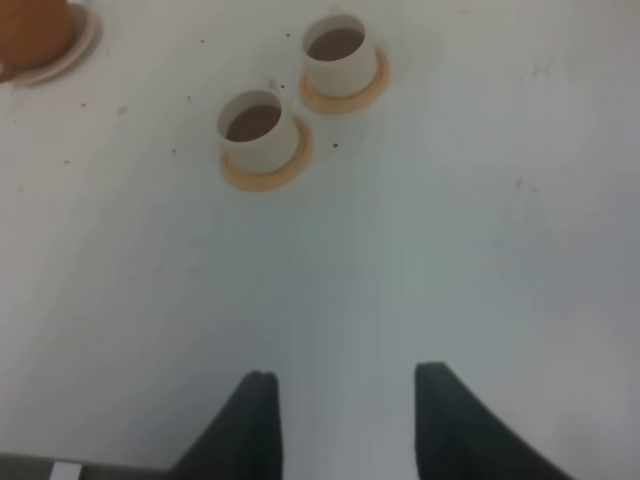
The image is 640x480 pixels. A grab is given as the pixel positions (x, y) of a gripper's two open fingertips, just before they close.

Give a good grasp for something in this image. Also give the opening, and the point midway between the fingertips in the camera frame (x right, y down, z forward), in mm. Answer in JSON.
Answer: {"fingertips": [[211, 164], [307, 108]], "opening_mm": 84, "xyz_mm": [-44, -81, 457]}

